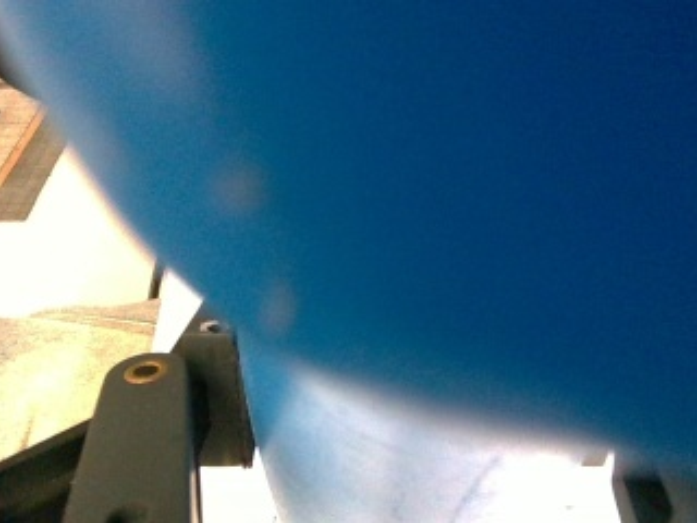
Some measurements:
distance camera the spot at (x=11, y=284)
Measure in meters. Around 1.037 m.
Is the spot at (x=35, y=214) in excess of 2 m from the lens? no
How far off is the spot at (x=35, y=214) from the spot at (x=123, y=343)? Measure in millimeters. approx 1072 mm
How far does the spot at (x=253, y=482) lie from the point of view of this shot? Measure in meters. It's roughly 0.173 m from the lens.
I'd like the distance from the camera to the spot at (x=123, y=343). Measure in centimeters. Estimated at 31.9 cm.
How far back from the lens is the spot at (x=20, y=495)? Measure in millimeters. Maybe 62 mm.
